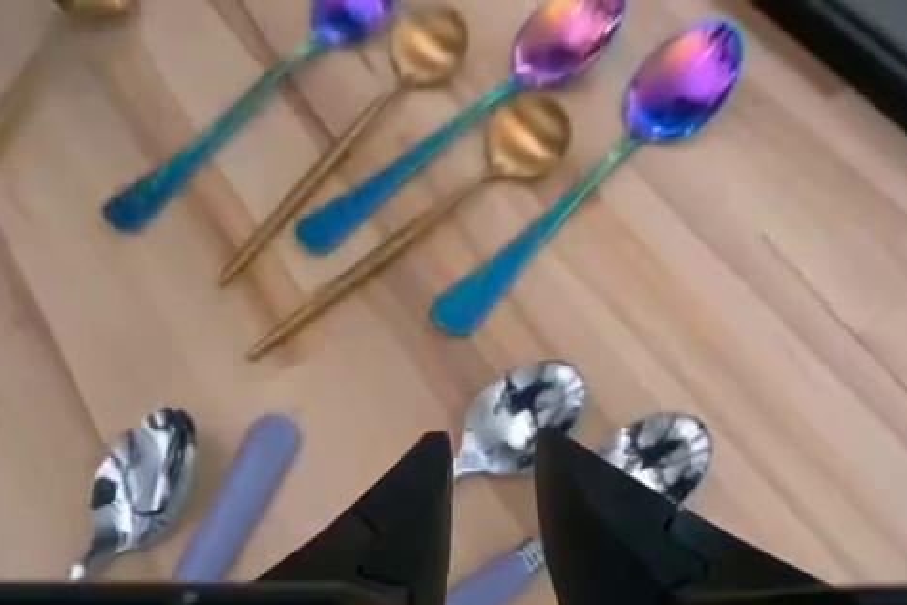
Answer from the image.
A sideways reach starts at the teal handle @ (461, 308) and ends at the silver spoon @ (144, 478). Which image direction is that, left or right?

left

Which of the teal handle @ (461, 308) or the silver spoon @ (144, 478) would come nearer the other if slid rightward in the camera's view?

the silver spoon

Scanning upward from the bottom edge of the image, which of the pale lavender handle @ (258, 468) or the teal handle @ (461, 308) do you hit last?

the teal handle

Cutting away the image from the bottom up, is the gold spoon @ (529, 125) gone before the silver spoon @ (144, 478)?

no

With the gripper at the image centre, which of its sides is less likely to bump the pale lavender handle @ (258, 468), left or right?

right

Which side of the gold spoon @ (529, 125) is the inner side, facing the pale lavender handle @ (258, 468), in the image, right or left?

left

